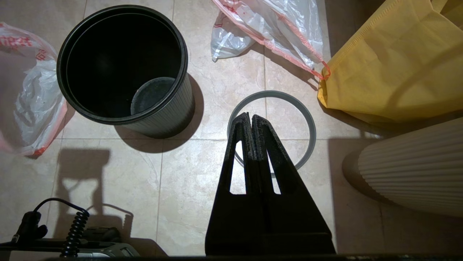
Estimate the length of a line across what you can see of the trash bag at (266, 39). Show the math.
True span ≈ 31.9 cm
Edges: (211, 39), (322, 39)
Span in the image = 322 − 211 = 111 px
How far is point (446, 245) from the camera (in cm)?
59.5
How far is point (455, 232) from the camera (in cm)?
60.3
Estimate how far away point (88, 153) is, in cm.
66.7
